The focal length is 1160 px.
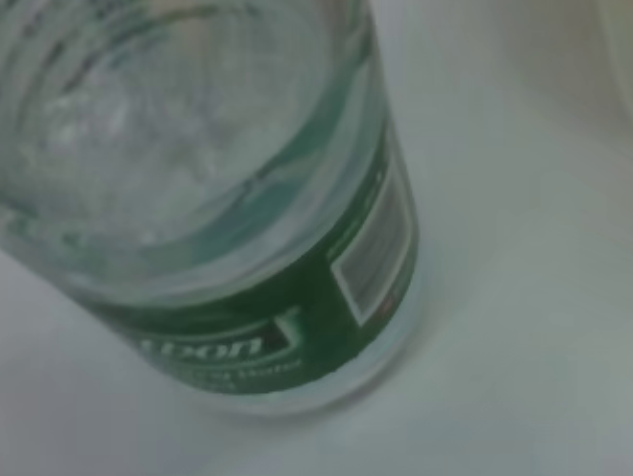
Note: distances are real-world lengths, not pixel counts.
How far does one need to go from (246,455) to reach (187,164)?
4.26 inches

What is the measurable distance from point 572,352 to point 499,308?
17 millimetres

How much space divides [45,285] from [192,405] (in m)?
0.042

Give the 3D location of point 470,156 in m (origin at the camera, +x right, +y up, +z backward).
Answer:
(0.033, 0.017, -0.245)

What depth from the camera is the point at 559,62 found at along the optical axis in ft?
0.818

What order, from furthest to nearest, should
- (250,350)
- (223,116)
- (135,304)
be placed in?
(250,350)
(135,304)
(223,116)

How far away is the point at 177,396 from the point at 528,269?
0.249 ft

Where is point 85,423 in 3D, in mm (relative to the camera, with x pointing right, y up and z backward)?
(-46, -37, -238)

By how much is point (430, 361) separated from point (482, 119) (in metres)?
0.054

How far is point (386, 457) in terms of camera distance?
226 millimetres

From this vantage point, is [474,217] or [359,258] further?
[474,217]

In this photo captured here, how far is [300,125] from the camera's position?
5.40 inches

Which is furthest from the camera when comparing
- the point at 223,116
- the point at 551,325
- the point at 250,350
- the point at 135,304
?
the point at 551,325

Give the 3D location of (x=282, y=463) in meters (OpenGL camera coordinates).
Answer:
(-0.007, -0.045, -0.229)

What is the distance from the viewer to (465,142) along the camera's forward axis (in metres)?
0.246

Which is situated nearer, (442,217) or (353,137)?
(353,137)

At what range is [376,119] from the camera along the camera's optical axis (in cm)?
15.6

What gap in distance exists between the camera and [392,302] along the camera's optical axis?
0.658ft

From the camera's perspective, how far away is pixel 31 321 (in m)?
0.248

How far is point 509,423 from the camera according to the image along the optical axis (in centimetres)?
22.4

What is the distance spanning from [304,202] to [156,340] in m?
0.041

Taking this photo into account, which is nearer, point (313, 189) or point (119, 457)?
point (313, 189)

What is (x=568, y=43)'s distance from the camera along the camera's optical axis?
0.822ft
